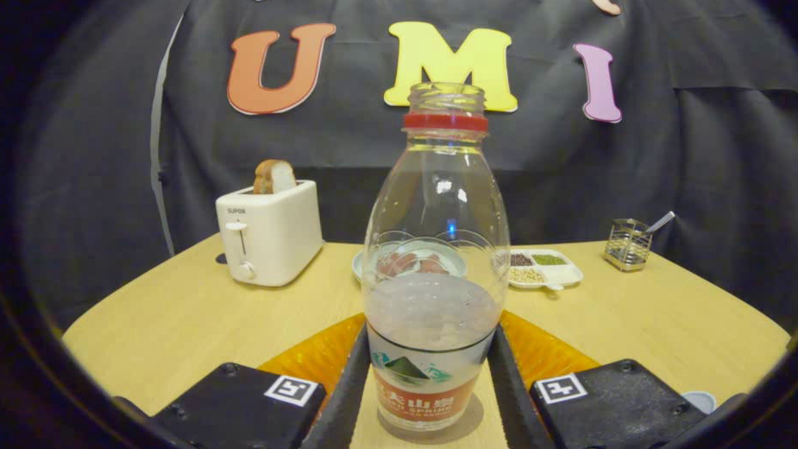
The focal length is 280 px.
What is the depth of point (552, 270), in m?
0.483
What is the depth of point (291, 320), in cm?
30.8
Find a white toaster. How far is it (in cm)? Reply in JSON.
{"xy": [271, 232], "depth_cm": 39.3}
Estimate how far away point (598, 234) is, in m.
0.769
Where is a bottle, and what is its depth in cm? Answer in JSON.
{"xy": [436, 256], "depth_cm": 9.0}
